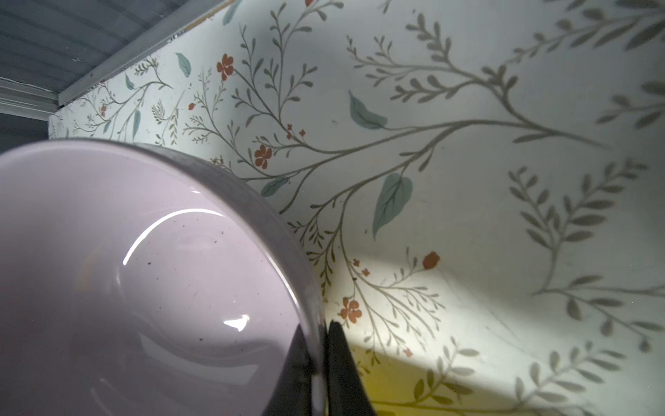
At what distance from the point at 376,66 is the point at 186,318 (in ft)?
0.530

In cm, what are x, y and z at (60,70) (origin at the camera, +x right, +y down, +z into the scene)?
(-41.3, -19.8, 36.9)

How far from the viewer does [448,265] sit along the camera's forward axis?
105 mm

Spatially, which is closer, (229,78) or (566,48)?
(566,48)

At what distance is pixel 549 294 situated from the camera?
3.44 inches

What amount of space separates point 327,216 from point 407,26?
9.7 centimetres

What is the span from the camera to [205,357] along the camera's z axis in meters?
0.129

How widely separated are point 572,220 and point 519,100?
0.046 m

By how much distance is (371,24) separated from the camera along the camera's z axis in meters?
0.119

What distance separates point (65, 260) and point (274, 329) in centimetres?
10.6

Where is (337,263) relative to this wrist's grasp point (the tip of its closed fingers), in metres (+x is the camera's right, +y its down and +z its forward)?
(0.011, -0.018, 0.039)

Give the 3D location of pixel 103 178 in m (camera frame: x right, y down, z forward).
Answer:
(-0.090, -0.009, 0.097)

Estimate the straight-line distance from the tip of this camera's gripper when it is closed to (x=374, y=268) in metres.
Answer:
0.044

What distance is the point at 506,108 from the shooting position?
92mm

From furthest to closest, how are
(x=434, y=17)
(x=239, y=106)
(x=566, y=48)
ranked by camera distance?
(x=239, y=106) → (x=434, y=17) → (x=566, y=48)

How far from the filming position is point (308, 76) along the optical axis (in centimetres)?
13.9

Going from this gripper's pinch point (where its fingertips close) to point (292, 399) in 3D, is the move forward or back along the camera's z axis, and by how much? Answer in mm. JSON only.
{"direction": "back", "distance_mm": 36}

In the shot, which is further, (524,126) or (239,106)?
(239,106)

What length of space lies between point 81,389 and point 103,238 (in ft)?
0.239

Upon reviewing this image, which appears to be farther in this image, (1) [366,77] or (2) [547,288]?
(1) [366,77]

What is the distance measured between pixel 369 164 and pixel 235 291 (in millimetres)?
95

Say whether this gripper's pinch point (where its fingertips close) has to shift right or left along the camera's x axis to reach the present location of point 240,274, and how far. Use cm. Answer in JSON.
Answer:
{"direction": "left", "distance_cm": 4.1}

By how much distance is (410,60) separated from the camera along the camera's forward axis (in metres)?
0.110

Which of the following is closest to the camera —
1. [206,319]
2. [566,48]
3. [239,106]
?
[566,48]

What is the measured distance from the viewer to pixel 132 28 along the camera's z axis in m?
0.274

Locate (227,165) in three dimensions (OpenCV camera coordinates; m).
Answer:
(-0.071, -0.026, 0.179)

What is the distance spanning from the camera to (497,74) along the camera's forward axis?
9.3 centimetres
